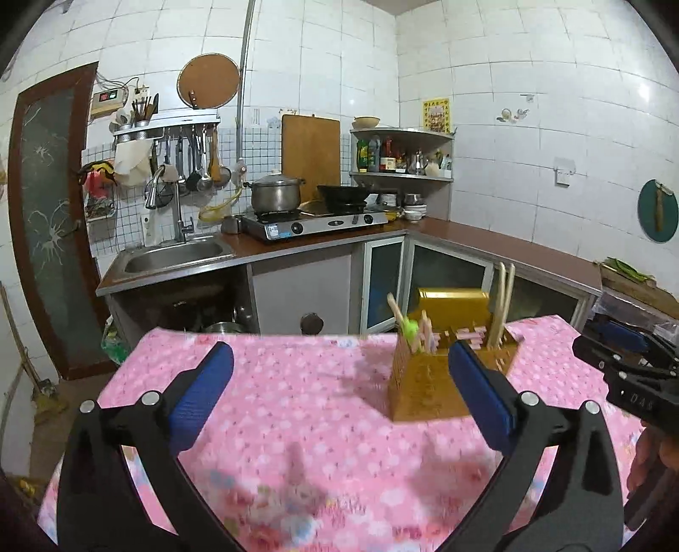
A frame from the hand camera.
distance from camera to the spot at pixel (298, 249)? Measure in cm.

107.0 cm

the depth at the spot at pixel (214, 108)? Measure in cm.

112.7 cm

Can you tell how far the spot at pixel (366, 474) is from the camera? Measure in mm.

235 mm

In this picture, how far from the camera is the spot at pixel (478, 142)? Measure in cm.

146.1 cm

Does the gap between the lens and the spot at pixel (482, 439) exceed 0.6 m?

No

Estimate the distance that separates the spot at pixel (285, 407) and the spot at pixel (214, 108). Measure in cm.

148.3 cm

